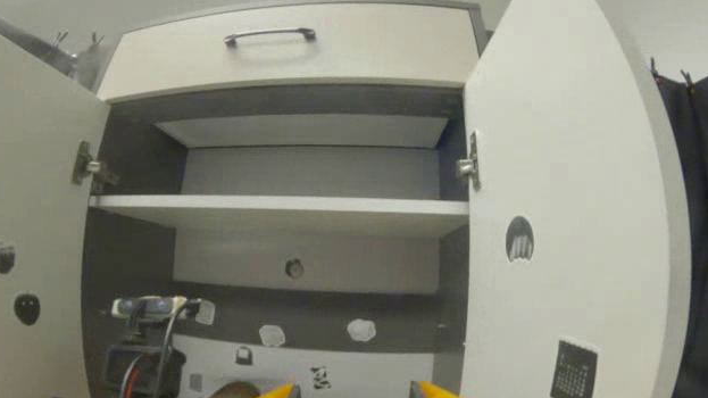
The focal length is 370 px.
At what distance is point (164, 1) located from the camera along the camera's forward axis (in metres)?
0.976

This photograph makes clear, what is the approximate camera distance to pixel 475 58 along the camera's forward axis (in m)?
0.398

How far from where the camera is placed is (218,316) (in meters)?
0.602

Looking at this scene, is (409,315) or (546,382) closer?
(546,382)

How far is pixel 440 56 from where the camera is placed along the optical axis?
400mm

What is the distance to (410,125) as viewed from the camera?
54.8 cm

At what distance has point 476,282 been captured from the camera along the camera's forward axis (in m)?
0.311

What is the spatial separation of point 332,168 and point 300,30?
320 millimetres

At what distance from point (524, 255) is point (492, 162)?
107 millimetres

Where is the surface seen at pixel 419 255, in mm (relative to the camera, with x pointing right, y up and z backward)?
(115, -110, -622)

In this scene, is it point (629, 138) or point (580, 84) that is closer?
point (629, 138)

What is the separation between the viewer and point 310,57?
15.90 inches

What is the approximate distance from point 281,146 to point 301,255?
0.236 m

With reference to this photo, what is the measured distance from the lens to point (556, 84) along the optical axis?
181 millimetres

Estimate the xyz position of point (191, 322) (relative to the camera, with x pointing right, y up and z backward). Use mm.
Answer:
(-305, -254, -599)

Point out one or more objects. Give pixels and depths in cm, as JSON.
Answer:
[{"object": "higher shelf", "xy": [293, 213], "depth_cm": 42.2}, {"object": "handle", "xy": [271, 33], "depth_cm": 40.4}]

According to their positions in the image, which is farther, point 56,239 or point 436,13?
point 436,13

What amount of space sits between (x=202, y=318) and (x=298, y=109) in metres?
0.451
